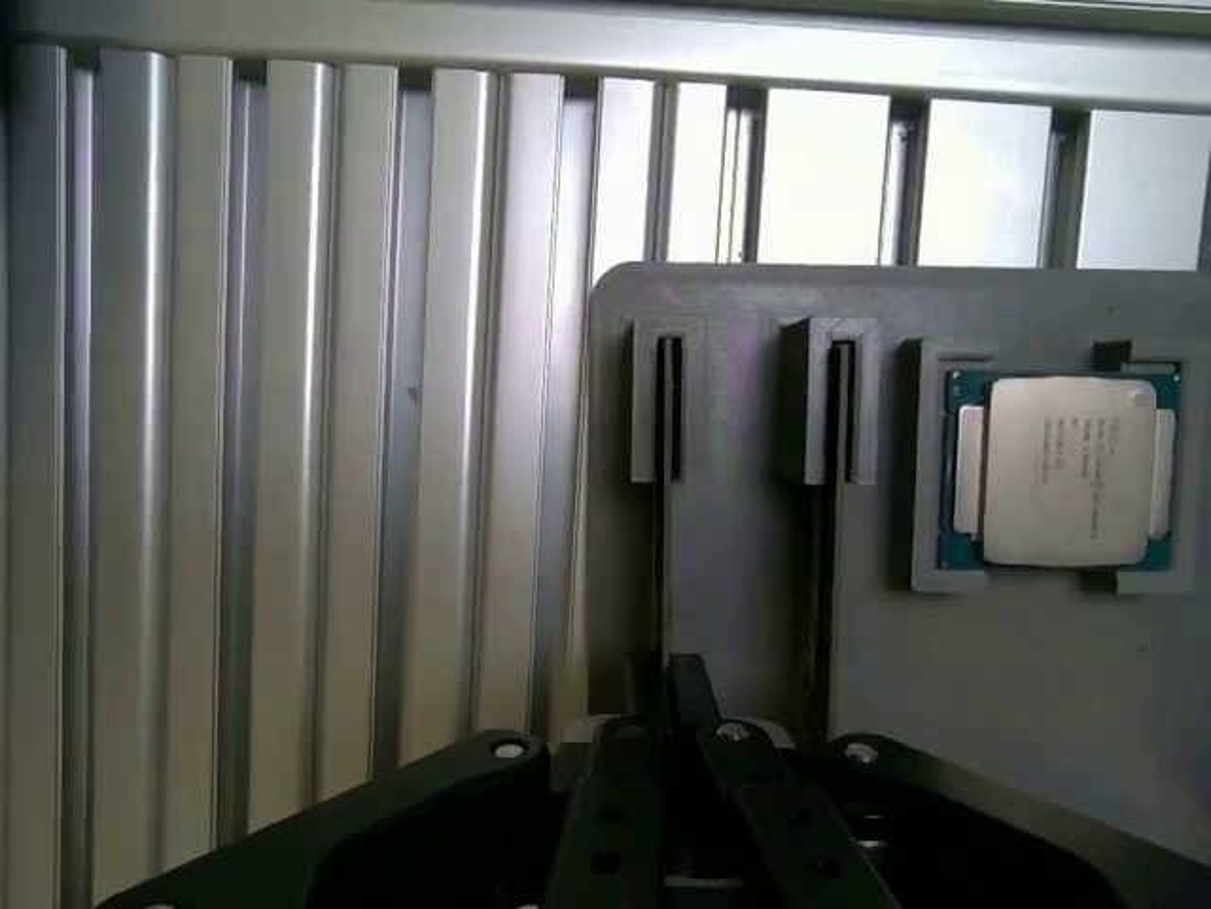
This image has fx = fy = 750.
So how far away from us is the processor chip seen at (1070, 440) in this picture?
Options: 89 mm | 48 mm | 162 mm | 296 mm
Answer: 162 mm
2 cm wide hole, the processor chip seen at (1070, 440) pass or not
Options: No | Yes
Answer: No
